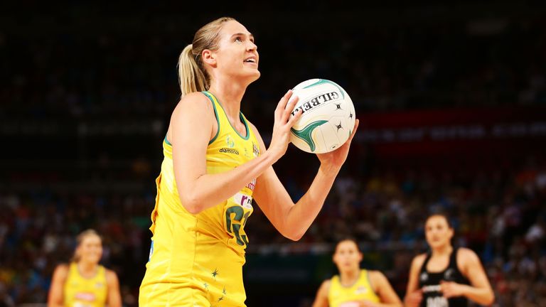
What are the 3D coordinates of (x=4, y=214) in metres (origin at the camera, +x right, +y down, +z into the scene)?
(-6.14, 1.39, 32.00)

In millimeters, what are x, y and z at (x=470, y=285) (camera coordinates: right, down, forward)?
(1865, 1242, 13172)

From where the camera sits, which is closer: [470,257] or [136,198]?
[470,257]

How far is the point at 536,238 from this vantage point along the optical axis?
2433 cm

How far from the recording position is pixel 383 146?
3434cm

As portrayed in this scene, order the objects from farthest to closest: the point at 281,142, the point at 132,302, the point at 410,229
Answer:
the point at 410,229, the point at 132,302, the point at 281,142

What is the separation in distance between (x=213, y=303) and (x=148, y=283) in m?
0.27

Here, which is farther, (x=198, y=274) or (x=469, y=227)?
(x=469, y=227)

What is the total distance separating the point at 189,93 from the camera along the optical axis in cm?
596

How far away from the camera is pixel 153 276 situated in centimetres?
557

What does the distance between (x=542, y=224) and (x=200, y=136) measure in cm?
2038

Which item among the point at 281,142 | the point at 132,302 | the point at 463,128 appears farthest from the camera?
the point at 463,128

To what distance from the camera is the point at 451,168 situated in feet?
109

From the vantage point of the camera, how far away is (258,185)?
21.7ft

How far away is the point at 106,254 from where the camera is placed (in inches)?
1086

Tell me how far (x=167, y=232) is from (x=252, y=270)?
19.4 metres

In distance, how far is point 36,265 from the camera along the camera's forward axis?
88.3 ft

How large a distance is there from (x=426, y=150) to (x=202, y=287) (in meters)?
28.4

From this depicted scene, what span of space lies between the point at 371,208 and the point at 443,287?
692 inches

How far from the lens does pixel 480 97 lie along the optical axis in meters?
32.0

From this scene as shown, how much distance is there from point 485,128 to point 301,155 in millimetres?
5504

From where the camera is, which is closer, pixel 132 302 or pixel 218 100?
pixel 218 100

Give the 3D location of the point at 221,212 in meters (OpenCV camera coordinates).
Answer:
(-0.21, 0.24, 5.66)
